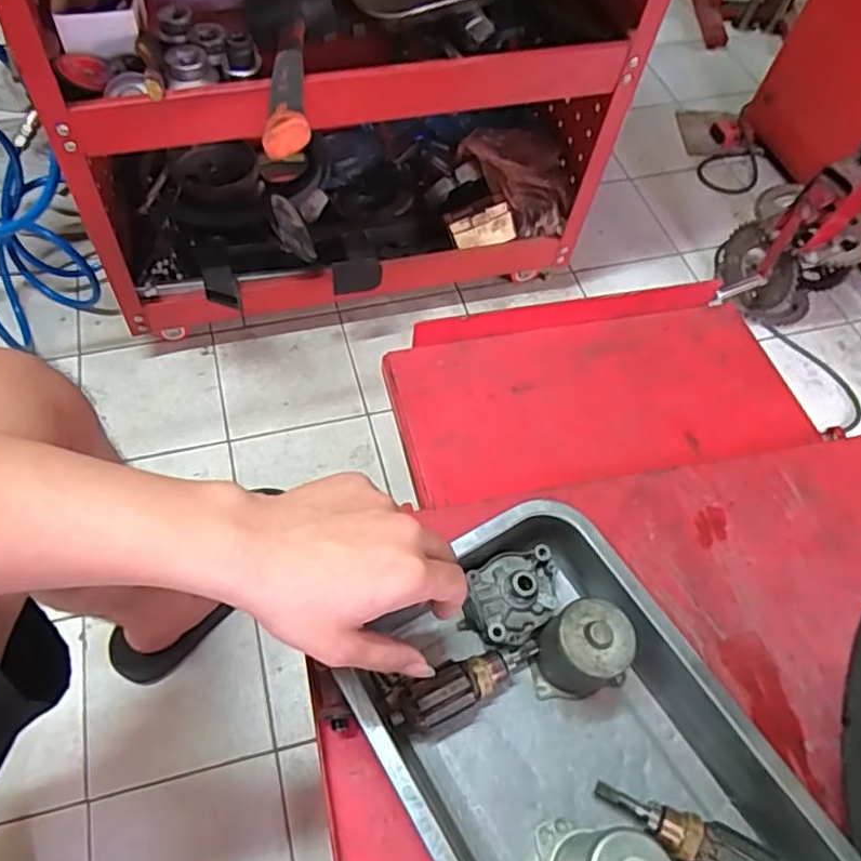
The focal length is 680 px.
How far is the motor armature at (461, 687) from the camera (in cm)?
44.9
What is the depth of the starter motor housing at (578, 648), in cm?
45.1
